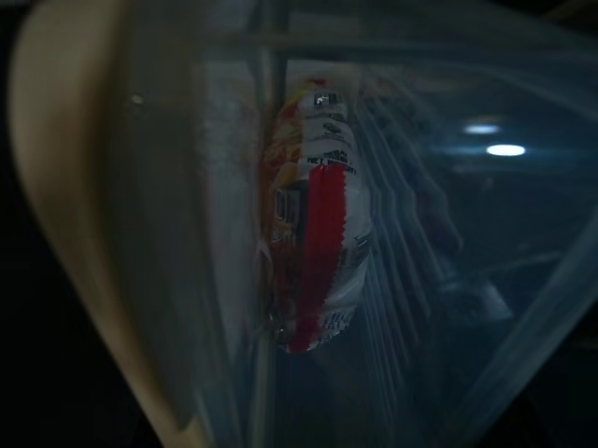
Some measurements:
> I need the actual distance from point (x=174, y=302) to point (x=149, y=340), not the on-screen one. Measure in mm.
18mm
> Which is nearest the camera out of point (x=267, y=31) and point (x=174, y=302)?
Point (x=174, y=302)
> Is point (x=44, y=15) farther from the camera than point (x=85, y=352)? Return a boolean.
True
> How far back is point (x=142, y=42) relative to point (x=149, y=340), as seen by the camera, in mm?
38mm
